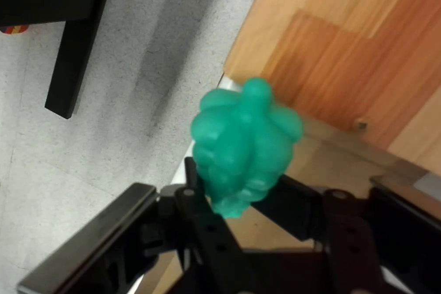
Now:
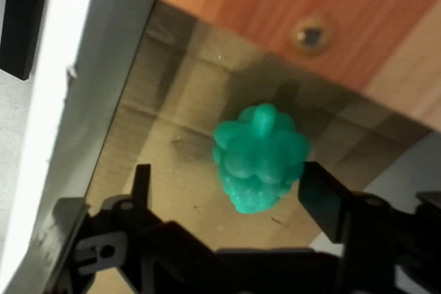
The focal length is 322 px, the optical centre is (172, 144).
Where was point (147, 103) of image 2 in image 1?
hidden
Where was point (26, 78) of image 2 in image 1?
[69, 116]
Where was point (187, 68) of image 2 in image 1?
hidden
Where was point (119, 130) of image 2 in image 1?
hidden
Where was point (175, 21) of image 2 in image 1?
hidden
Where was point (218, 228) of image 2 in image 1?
[275, 240]
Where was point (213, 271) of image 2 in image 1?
on the gripper
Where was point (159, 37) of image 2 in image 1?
hidden
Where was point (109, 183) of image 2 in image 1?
hidden
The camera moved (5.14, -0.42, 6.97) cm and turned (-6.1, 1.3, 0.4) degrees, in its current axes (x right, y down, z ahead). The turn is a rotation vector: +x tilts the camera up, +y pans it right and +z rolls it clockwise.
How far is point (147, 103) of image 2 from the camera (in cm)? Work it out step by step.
Same point in image 1: hidden, so can't triangulate
Depth ≈ 17.3 cm
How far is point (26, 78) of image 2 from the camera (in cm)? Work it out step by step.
Same point in image 1: (69, 116)
Lens distortion: small
Corrected for the turn = (69, 116) rotated by (6.1, -1.3, -0.4) degrees = (59, 81)
Disparity in x = 59 - 26 = 33 px
Pixels from centre = 59 - 172 = -113 px
Depth = (focal length · move right - pixels from centre · move ahead) / disparity = (322 · 5.14 - (-113) · 6.97) / 33 = (1655.08 - (-787.61)) / 33 = 2442.69 / 33 = 74.0 cm
